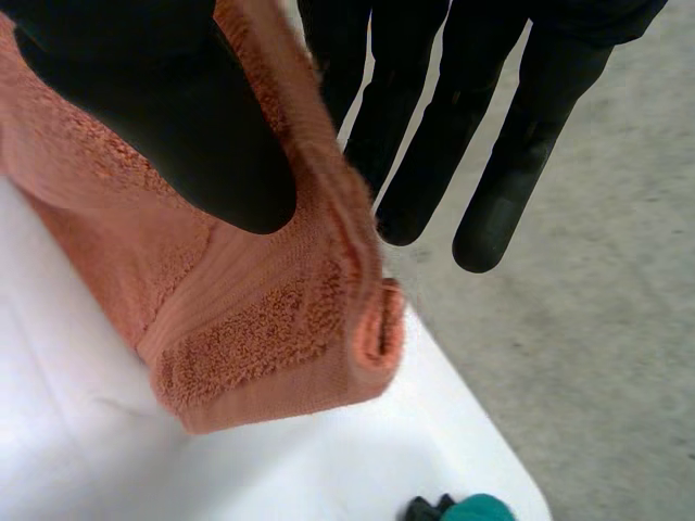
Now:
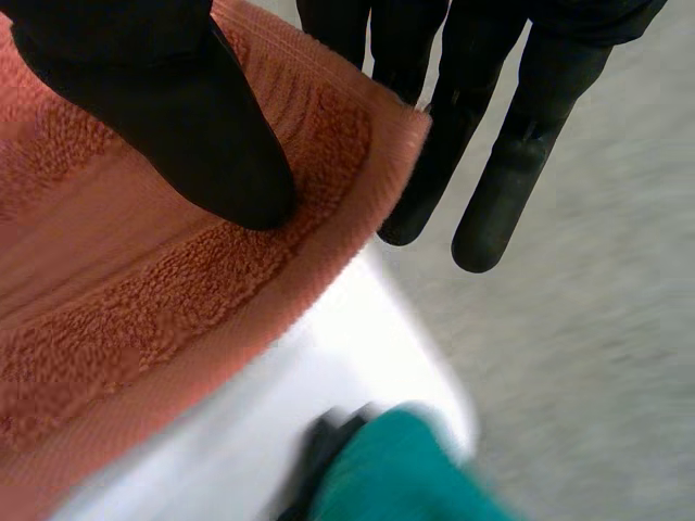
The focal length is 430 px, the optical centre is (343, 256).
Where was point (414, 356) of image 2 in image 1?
[489, 448]
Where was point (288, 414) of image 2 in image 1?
[387, 495]
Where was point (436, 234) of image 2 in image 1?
[502, 338]
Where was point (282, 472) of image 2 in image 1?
out of view
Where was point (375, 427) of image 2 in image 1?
[463, 508]
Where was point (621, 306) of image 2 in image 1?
[681, 407]
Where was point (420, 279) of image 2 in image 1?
[491, 376]
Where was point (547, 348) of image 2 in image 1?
[615, 445]
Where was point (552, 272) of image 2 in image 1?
[610, 374]
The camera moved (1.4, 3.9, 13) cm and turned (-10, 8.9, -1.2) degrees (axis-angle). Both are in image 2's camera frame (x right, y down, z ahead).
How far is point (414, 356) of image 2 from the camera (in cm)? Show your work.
In image 1: (489, 448)
Lens distortion: small
Corrected for the turn = (489, 448) rotated by (10, -8.9, 1.2) degrees = (409, 360)
Parallax in x = 409 - 414 = -5 px, too small to triangulate
Depth by eye ≈ 56.4 cm
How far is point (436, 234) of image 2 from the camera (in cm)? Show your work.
In image 1: (502, 338)
Lens distortion: small
Corrected for the turn = (502, 338) rotated by (10, -8.9, 1.2) degrees = (427, 262)
Parallax in y = 262 - 234 = 28 px
Pixels from centre = 262 - 256 = 6 px
Depth = (focal length × move down - pixels from centre × move ahead) / parallax = (430 × 3.9 - 6 × 13) / 28 = (1677 - 78) / 28 = 1599 / 28 = 57.1 cm
